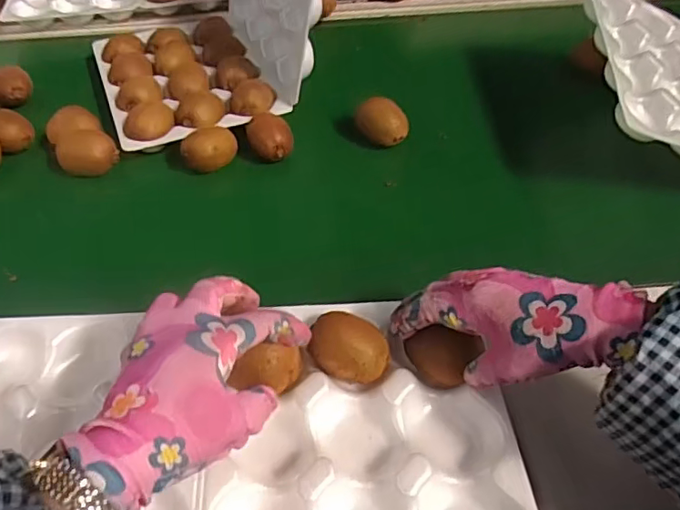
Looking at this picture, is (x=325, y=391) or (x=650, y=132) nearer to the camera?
(x=325, y=391)

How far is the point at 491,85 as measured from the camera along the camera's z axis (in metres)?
0.943

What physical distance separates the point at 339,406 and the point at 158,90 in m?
0.511

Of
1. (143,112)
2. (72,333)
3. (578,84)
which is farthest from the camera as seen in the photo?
(578,84)

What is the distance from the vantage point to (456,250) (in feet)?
2.354

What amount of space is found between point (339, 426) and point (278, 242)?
14.95 inches

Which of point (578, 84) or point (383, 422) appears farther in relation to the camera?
point (578, 84)

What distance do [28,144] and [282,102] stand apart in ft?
1.070

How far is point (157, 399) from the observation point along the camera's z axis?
28.4 centimetres

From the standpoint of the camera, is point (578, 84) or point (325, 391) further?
point (578, 84)

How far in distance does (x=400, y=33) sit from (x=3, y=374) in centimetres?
76.7

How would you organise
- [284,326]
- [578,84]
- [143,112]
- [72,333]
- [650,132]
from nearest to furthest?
[284,326]
[72,333]
[650,132]
[143,112]
[578,84]

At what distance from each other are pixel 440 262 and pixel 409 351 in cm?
28.4

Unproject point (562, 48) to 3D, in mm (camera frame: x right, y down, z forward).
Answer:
(329, -307, 867)

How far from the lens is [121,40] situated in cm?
82.4

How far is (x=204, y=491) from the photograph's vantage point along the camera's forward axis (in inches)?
14.75

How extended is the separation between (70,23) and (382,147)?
0.618m

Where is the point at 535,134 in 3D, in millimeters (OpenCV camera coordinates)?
(310, -192, 925)

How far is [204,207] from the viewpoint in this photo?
737 mm

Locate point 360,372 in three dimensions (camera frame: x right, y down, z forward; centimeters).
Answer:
(1.5, 9.0, 43.4)

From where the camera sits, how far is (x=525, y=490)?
15.17 inches

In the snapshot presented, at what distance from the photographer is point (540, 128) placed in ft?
3.020

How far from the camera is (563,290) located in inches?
14.72
